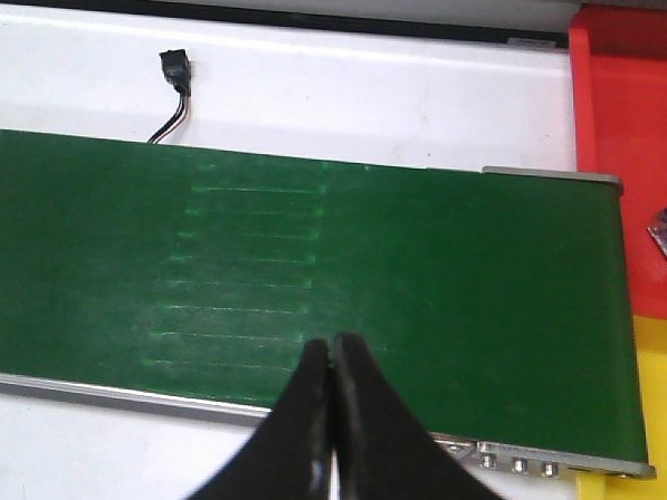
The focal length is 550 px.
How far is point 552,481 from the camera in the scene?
1.032ft

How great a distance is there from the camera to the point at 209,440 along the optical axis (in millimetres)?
332

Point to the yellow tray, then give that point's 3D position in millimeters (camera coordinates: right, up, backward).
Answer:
(654, 400), at (188, -88, -330)

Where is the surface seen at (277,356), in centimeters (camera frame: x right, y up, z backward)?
(-2.8, -5.4, -28.1)

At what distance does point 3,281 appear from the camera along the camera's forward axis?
30.5 cm

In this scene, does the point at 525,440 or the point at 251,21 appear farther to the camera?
the point at 251,21

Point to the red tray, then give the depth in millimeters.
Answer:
[630, 143], 405 millimeters

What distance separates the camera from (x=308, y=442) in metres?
0.076

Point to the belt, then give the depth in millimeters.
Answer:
(311, 243), 307 millimeters

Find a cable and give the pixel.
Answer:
(175,69)

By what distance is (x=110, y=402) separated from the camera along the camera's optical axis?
0.977 ft

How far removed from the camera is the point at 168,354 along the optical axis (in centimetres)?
28.4

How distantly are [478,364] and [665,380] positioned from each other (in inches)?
5.49

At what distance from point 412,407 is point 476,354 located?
0.138 ft

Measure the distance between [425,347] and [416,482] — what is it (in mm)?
219

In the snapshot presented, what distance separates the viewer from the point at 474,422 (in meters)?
0.264

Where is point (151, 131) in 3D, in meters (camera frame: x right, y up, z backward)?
(-0.143, 0.094, -0.430)

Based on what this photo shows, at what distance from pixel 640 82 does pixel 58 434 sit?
48.0cm

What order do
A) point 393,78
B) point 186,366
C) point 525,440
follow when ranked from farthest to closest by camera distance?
point 393,78
point 186,366
point 525,440

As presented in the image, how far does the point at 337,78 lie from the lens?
0.446 metres

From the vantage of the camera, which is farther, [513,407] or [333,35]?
[333,35]
